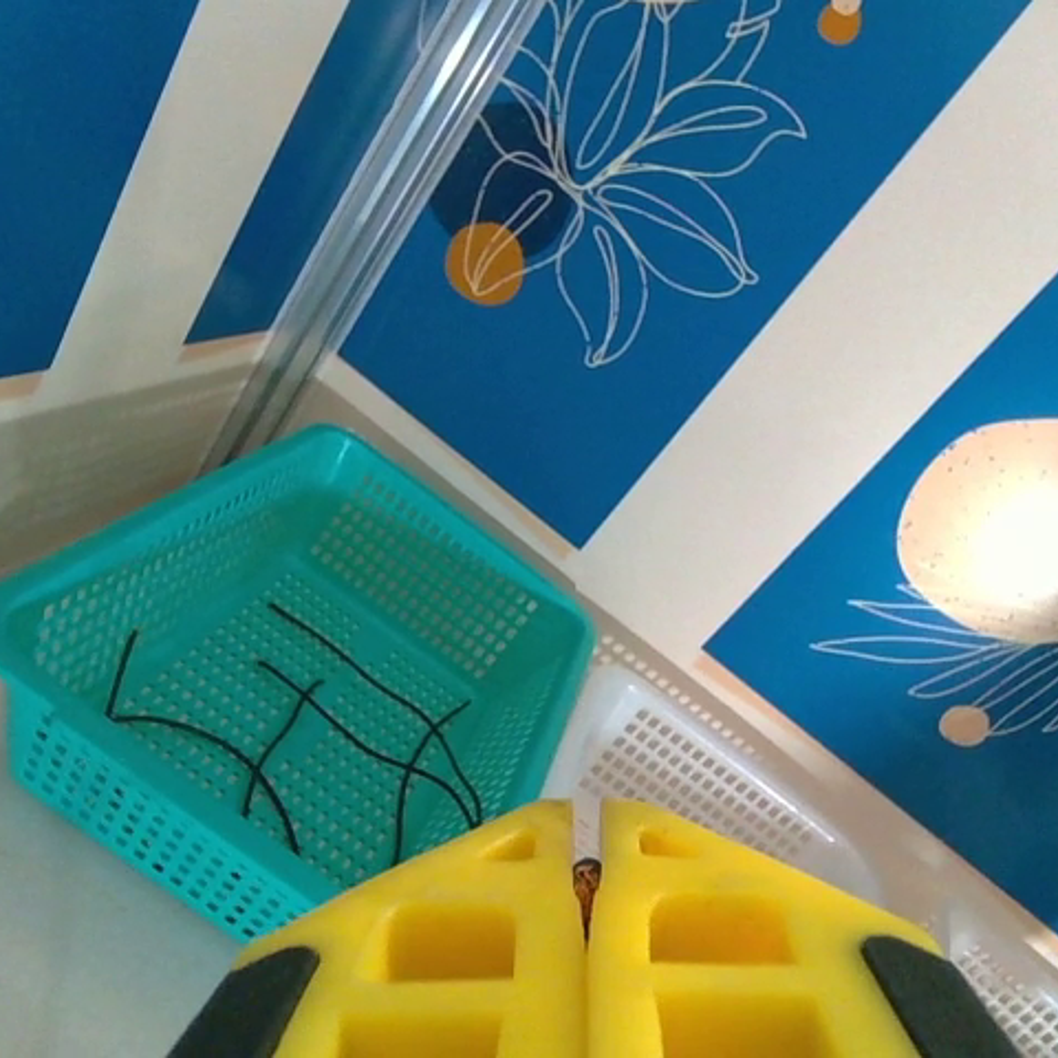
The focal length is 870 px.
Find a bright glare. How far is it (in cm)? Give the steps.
Pixel: (1032, 534)
Edge pixels: (1029, 483), (1029, 602)
Span in pixels = 602 − 483 = 119 px
Real span ≈ 8.7 cm
Depth = focal length × real span / span in pixels = 870 × 8.7 / 119 = 63.6 cm
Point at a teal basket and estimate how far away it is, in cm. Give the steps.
Pixel: (289, 677)
Edge pixels: (44, 801), (521, 561)
Span in pixels = √((521 − 44)² + (801 − 561)²) = 534 px
Real span ≈ 34.5 cm
Depth = focal length × real span / span in pixels = 870 × 34.5 / 534 = 56.2 cm
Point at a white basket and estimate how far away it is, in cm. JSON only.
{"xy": [631, 743], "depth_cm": 64.3}
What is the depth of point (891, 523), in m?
0.62
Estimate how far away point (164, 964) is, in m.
0.40
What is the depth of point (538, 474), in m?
0.68
